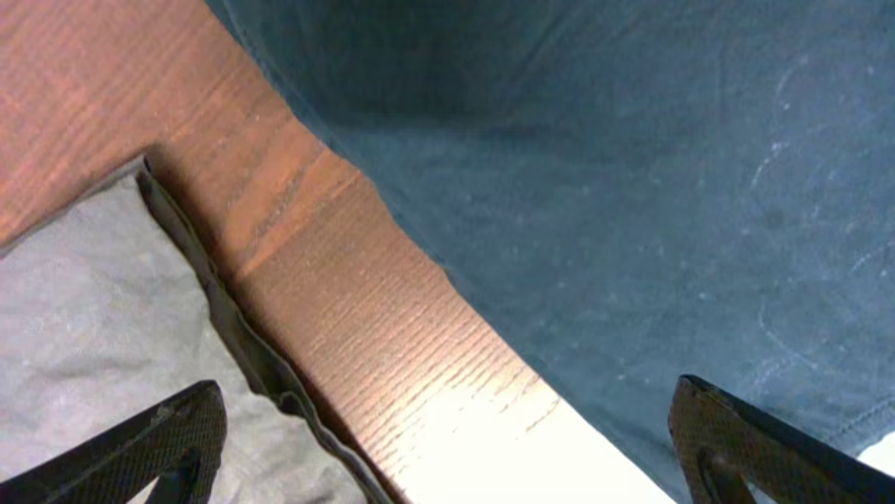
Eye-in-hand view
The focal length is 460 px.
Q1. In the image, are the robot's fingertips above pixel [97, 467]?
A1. yes

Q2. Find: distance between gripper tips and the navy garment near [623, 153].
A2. 17.5 cm

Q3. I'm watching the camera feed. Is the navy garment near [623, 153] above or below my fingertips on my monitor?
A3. above

